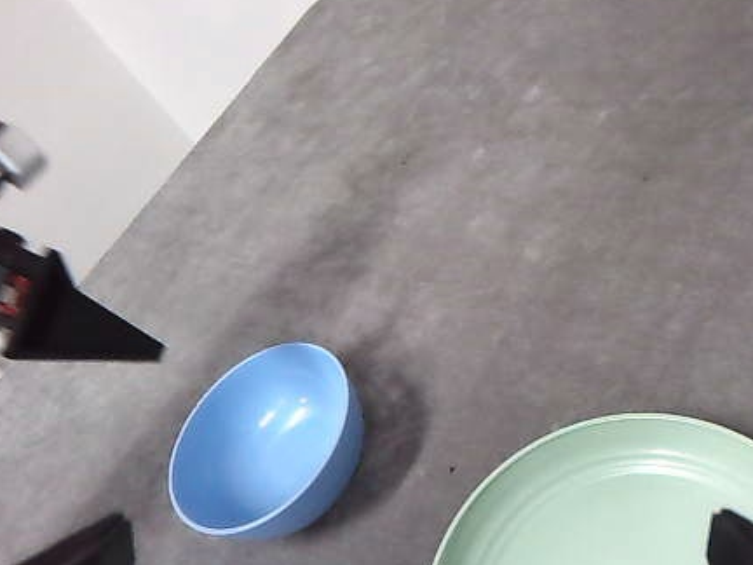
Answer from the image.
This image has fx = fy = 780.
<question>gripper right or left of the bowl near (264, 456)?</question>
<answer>right</answer>
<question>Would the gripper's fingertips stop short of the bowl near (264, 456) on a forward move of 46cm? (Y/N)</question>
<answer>N</answer>
